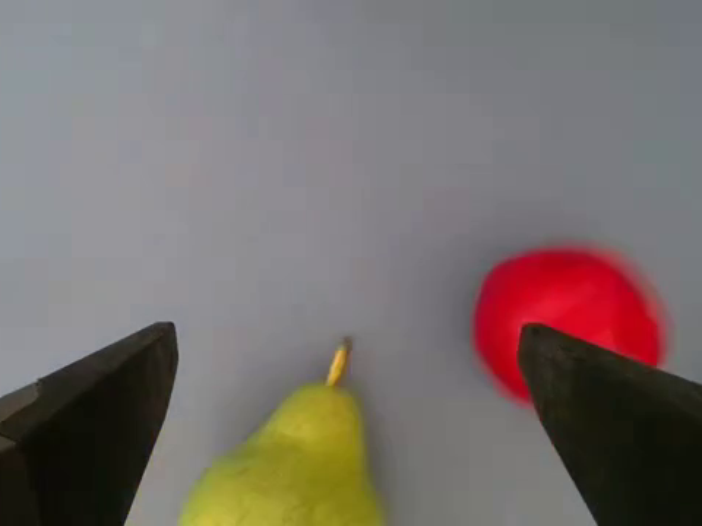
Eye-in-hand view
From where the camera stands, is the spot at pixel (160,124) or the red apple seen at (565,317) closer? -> The red apple seen at (565,317).
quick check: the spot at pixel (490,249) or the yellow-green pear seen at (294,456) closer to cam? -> The yellow-green pear seen at (294,456).
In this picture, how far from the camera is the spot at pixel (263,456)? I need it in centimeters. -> 18.0 centimetres.
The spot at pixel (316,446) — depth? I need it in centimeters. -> 18.4 centimetres.
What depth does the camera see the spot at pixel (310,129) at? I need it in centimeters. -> 22.6 centimetres.
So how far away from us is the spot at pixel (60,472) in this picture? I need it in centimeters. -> 6.0 centimetres.
